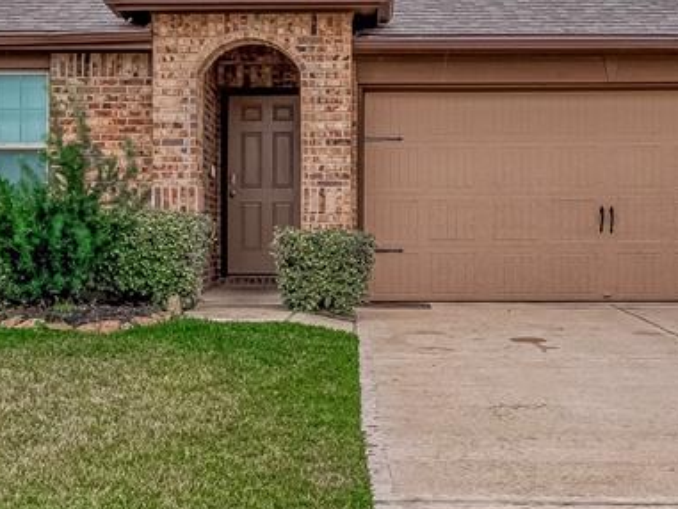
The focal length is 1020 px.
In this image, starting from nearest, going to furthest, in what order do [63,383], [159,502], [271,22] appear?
[159,502] < [63,383] < [271,22]

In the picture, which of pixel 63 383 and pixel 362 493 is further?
pixel 63 383

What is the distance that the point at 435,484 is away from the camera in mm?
4235

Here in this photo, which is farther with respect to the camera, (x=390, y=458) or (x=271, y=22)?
(x=271, y=22)

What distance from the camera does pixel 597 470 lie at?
448cm

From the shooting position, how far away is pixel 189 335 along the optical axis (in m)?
7.66

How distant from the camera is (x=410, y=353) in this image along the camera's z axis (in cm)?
745

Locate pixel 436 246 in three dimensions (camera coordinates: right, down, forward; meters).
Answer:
(1.02, -0.10, 10.57)

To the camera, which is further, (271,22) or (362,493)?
(271,22)

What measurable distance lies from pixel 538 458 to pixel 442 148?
6.21 meters

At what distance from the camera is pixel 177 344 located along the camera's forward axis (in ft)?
24.0

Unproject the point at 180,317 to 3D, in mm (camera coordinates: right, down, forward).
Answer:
(-1316, 506, 8566)

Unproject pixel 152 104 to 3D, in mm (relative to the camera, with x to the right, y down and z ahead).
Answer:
(-1912, -1553, 10308)

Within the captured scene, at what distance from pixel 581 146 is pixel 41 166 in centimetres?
563

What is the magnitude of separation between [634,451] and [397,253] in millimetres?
5898

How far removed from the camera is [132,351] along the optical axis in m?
7.08

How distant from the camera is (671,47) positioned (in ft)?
33.1

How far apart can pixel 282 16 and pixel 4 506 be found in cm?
689

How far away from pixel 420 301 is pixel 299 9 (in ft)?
10.6

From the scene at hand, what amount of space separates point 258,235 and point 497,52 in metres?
3.61

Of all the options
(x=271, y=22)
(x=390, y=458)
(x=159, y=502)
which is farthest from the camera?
(x=271, y=22)

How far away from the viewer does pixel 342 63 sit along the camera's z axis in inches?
388

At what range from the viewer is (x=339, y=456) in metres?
4.53
